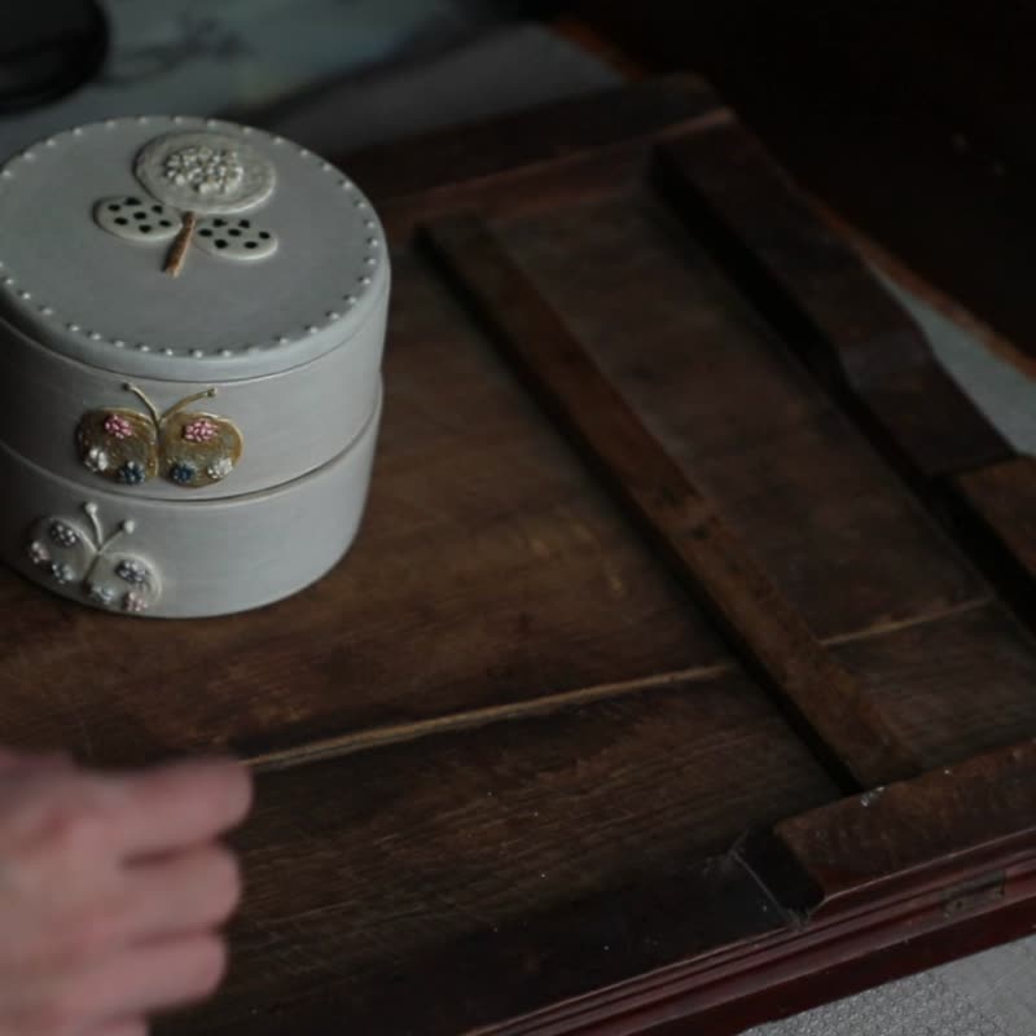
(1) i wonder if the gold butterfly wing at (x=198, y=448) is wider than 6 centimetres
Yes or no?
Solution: no
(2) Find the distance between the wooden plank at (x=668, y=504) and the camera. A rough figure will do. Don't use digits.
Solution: ninety-eight centimetres
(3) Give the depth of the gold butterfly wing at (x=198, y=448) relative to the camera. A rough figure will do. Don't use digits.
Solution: eighty-six centimetres
